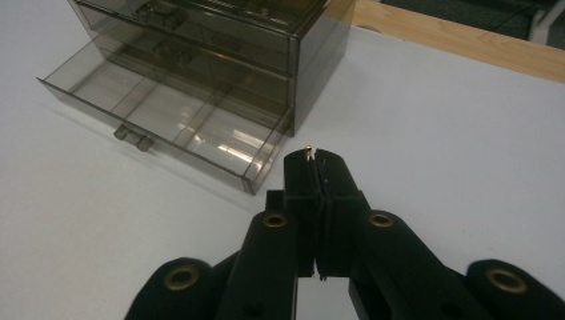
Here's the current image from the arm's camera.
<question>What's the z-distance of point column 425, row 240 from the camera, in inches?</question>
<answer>The camera is 8.5 in from point column 425, row 240.</answer>
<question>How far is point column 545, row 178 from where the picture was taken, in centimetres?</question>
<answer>Close to 24.1 cm.</answer>
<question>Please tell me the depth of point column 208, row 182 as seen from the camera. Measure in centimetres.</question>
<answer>It's about 24.2 cm away.</answer>
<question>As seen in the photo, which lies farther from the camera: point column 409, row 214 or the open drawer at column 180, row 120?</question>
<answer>The open drawer at column 180, row 120 is the farther one.</answer>
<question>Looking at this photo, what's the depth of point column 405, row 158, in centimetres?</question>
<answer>Maybe 25.3 cm.</answer>
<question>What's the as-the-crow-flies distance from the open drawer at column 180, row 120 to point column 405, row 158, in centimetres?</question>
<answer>20.8 cm</answer>
